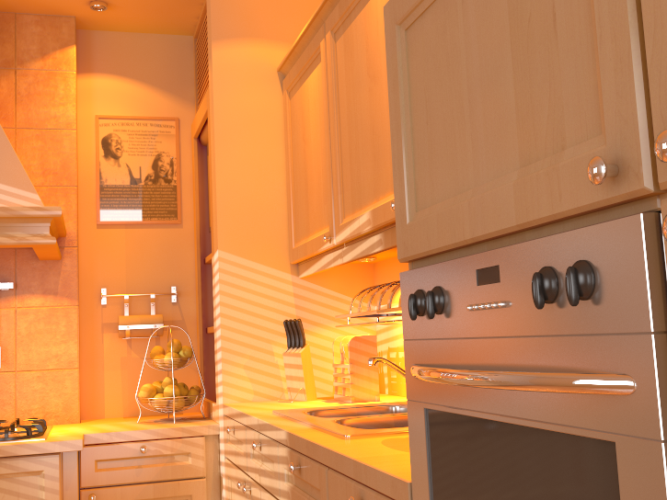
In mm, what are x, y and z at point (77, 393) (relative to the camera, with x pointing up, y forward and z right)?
(-586, 3314, -1041)

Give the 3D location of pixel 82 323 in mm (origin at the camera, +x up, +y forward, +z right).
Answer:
(-314, 3494, -1078)

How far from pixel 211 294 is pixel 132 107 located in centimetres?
92

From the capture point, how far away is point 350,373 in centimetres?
271

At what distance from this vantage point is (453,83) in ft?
3.51

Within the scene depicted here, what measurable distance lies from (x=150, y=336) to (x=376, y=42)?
5.41 ft

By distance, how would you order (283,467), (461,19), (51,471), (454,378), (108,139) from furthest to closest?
(108,139)
(51,471)
(283,467)
(461,19)
(454,378)

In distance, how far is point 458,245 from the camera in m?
1.05

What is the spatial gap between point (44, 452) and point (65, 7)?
1838 mm

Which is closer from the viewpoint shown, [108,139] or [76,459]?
[76,459]

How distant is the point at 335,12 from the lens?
2450mm

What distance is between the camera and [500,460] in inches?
37.7

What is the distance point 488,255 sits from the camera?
0.97 m

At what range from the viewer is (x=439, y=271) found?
1.11m

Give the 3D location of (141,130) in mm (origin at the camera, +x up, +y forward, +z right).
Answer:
(541, 3659, -866)

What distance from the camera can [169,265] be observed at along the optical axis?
11.9 ft

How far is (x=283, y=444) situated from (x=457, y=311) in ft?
3.64

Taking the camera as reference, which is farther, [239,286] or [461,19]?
[239,286]

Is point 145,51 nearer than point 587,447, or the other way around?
point 587,447

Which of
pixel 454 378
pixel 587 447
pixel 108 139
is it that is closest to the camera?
pixel 587 447

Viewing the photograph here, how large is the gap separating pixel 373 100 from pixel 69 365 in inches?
73.5

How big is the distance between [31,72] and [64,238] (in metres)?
0.72

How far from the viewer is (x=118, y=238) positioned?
358 cm
